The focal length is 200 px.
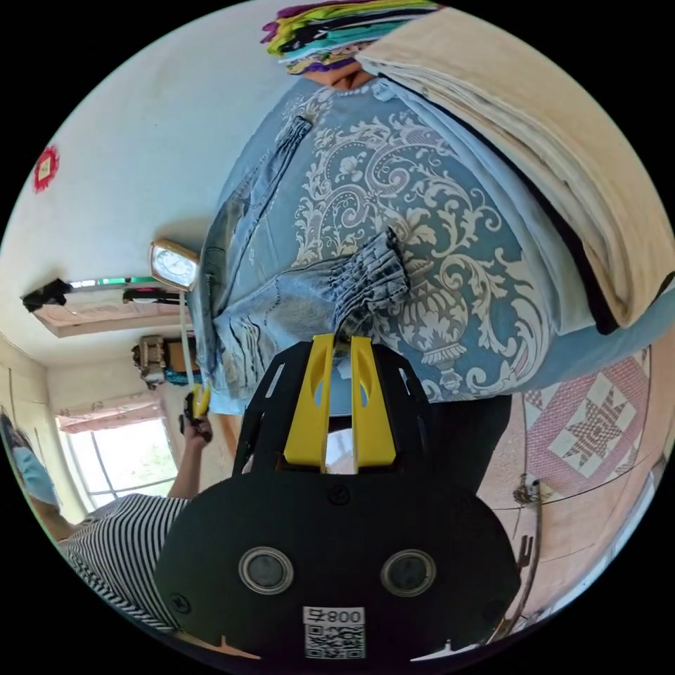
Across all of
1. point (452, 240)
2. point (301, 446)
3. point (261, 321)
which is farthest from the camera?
point (261, 321)

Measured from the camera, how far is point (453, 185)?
151 millimetres

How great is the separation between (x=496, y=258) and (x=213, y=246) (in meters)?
0.856

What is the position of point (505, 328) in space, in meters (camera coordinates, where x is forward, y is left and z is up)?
(0.141, -0.150, 0.013)

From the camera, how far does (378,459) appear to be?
59 millimetres

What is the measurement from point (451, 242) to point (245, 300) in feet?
1.669

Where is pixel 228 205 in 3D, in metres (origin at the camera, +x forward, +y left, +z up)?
(0.534, 0.400, 0.489)

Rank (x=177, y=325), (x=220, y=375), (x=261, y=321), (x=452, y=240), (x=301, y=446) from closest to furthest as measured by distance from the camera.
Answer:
(x=301, y=446) < (x=452, y=240) < (x=261, y=321) < (x=220, y=375) < (x=177, y=325)

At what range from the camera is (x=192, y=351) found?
229.2 cm

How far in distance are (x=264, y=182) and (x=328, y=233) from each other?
1.102 feet

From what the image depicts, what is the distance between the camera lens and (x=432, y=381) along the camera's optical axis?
0.195 meters

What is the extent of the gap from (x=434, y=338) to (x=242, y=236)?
2.059 ft

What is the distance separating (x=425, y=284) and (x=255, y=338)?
409 mm

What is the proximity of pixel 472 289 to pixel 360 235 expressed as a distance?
0.160 meters

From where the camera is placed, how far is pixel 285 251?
0.367 metres

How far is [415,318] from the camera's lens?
20.4 centimetres

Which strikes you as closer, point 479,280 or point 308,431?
point 308,431

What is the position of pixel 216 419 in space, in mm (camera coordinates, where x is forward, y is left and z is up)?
(2873, 2154, -1321)

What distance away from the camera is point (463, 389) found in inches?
6.98

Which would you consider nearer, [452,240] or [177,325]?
[452,240]

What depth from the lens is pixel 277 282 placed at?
0.370 metres

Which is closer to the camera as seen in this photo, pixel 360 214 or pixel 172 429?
pixel 360 214

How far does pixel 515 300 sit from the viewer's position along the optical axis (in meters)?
0.133
